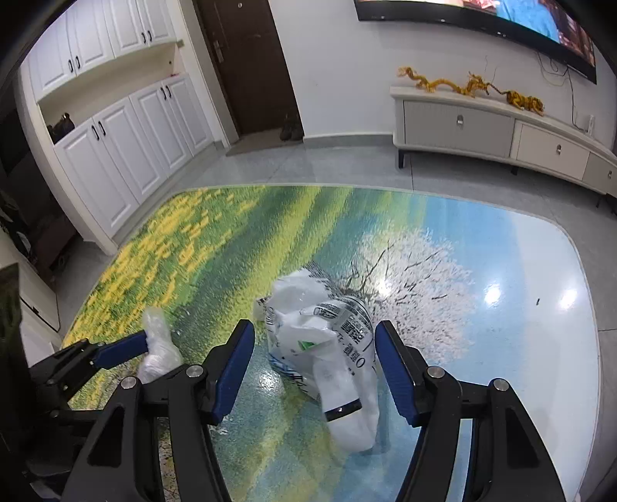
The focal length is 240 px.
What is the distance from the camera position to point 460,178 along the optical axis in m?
0.985

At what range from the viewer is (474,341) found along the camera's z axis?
11.6 centimetres

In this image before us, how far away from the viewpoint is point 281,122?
1.939 meters

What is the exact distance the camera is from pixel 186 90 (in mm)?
1526

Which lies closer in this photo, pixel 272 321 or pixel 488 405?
pixel 488 405

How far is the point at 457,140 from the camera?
0.886m

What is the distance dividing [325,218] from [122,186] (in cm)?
180.8

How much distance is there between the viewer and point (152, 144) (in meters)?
1.405

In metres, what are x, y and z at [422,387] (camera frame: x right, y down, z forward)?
(0.037, 0.042, 0.066)

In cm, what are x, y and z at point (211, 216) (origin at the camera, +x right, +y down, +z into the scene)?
(-12.5, -5.8, 27.1)

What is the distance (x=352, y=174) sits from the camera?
116.3 cm

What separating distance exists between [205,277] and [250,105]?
2316 mm

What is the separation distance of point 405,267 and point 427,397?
11.2 centimetres

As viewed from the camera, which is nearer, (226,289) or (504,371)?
(504,371)

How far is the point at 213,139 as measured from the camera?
2033 millimetres

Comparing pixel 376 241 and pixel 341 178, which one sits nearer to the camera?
pixel 376 241

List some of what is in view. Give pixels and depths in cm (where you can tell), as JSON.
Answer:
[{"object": "white printed plastic bag", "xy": [328, 340], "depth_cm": 9.8}, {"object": "clear bag", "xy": [158, 348]}, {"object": "glossy table", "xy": [501, 309], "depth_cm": 12.2}]

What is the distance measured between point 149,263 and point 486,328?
1.107ft
